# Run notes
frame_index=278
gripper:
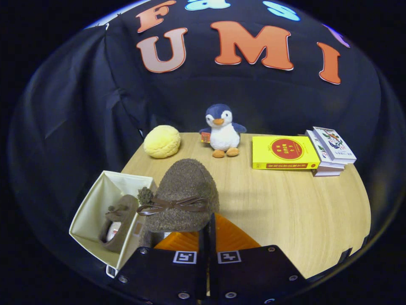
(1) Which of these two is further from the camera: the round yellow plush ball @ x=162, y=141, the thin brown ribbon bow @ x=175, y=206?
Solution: round yellow plush ball
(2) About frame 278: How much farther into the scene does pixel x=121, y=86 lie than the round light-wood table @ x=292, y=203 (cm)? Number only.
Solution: 36.2
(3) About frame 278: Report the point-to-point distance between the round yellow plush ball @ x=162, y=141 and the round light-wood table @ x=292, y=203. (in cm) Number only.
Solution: 53.5
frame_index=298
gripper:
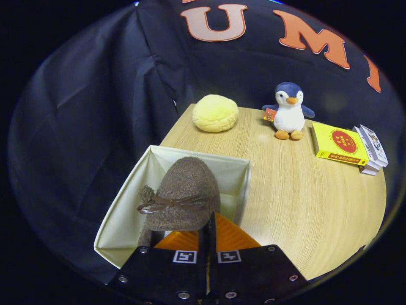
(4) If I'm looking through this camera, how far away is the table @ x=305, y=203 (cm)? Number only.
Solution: 27.6
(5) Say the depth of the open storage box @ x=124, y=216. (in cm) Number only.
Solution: 21.3
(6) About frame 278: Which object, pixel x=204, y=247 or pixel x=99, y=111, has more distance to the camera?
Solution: pixel x=99, y=111
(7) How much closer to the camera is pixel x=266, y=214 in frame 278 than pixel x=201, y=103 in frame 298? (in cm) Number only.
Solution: 11.5
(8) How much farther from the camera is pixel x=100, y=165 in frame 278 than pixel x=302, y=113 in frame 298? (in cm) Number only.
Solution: 39.8
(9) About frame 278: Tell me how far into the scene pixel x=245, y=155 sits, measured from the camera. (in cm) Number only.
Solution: 54.0
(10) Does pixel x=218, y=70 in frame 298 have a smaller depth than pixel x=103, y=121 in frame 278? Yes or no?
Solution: Yes
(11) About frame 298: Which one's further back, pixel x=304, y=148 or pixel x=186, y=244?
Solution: pixel x=304, y=148
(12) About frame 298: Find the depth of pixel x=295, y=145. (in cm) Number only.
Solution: 40.8
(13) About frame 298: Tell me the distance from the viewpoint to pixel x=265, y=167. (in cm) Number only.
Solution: 37.8
